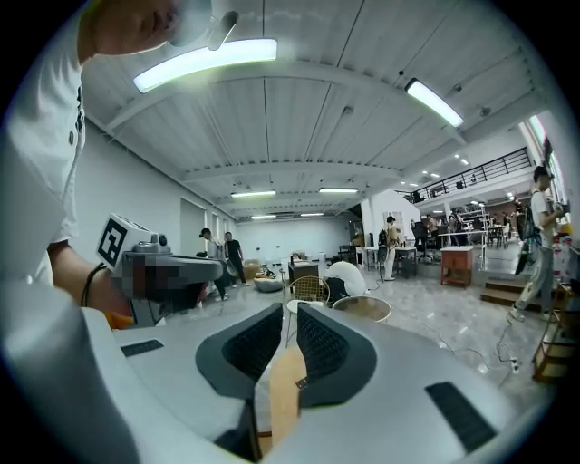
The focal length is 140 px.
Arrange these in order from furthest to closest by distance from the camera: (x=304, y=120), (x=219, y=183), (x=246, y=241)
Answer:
(x=246, y=241)
(x=219, y=183)
(x=304, y=120)

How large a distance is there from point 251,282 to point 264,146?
3.737 metres

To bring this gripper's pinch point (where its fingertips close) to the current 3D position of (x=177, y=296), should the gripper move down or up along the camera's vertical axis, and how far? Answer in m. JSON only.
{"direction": "down", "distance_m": 0.037}

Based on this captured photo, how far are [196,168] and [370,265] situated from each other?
5838 millimetres

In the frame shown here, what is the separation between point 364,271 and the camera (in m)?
4.156

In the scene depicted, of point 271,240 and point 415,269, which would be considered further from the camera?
point 271,240

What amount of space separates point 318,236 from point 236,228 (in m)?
3.451

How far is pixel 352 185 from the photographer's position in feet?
13.306

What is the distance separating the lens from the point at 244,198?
415.0cm

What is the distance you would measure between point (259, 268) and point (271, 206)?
232.5cm

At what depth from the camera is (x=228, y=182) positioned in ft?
10.526

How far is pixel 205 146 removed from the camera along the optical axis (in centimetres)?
182.4

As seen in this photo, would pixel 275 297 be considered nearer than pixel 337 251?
Yes

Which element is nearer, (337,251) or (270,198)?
(270,198)

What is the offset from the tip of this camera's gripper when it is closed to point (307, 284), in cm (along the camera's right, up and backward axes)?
(31.8, -84.2, -226.8)

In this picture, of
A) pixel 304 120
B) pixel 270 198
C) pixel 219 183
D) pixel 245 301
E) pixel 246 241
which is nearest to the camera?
pixel 304 120

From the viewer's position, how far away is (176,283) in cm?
13.1

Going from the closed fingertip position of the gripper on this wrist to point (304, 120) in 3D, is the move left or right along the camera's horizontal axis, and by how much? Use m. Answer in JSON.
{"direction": "right", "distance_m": 0.215}

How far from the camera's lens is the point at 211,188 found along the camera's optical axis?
337.0 cm

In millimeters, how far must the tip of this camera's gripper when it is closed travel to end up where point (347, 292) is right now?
2331

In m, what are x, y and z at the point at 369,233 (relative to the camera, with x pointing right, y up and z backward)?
(3.109, 0.046, -4.961)

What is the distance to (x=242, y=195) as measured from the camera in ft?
10.621

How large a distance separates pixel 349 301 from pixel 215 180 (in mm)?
3650

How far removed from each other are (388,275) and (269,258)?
13.349 feet

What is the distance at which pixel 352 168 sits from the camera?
2833mm

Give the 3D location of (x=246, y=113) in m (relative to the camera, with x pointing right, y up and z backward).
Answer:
(-0.576, 1.572, -1.388)

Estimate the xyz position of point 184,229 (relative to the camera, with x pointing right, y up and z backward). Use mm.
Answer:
(-2437, 111, -2688)
